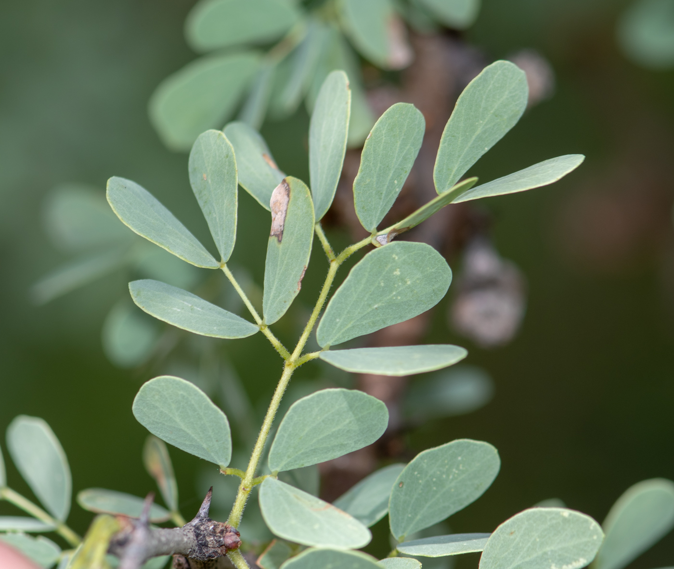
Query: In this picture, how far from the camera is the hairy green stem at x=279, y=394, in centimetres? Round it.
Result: The z-distance from the camera to the hairy green stem at x=279, y=394 is 9 centimetres.
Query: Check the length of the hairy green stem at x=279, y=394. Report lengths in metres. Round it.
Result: The overall length of the hairy green stem at x=279, y=394 works out to 0.03 metres.
